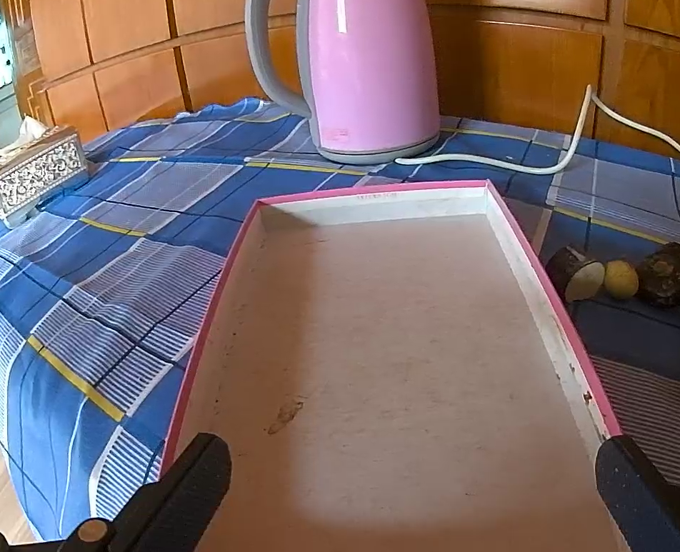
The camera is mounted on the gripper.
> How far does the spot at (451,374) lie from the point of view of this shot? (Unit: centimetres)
The depth is 21.3 centimetres.
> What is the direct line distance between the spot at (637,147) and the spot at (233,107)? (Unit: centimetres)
I'd say 66.4 centimetres.
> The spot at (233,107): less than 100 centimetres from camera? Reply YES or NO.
YES.
